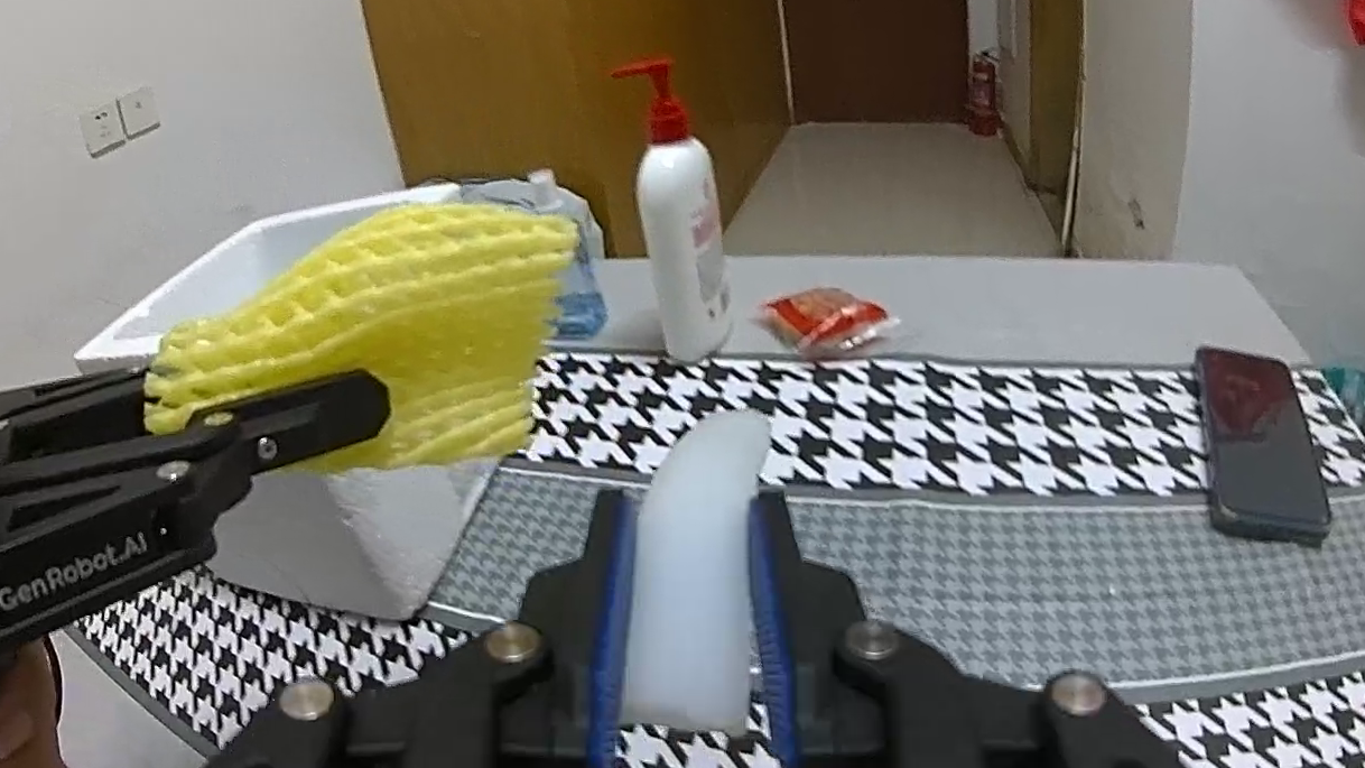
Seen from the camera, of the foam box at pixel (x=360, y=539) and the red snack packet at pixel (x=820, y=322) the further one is the red snack packet.
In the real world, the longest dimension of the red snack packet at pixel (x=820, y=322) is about 0.080 m.
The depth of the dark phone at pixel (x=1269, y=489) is 0.256 m.
